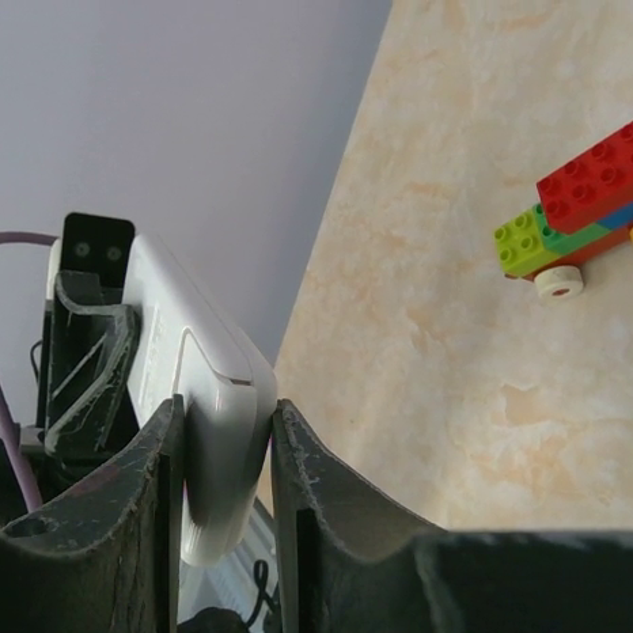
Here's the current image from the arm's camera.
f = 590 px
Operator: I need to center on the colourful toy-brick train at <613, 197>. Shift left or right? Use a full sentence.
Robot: With respect to the fingers, the colourful toy-brick train at <613, 197> is located on the right.
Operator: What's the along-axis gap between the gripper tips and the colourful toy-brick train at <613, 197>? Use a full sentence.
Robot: In the pointing direction, the distance still to close between the jaws and the colourful toy-brick train at <613, 197> is 17.2 centimeters.
